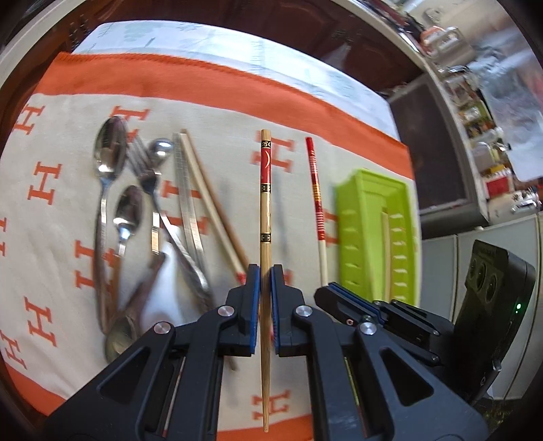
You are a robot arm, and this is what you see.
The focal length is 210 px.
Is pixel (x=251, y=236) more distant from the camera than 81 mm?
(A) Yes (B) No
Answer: A
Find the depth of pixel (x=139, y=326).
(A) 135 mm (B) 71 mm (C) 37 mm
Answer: A
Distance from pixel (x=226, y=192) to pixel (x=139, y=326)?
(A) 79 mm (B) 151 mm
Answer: B
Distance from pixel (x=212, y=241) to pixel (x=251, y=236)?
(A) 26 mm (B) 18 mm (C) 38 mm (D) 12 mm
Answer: C
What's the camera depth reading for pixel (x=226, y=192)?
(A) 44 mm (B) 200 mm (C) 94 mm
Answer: B
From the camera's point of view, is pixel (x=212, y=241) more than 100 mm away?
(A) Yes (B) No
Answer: A
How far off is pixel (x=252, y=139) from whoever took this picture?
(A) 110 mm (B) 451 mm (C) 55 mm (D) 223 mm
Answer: D
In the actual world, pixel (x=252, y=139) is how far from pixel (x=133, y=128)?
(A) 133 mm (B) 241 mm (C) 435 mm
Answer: A
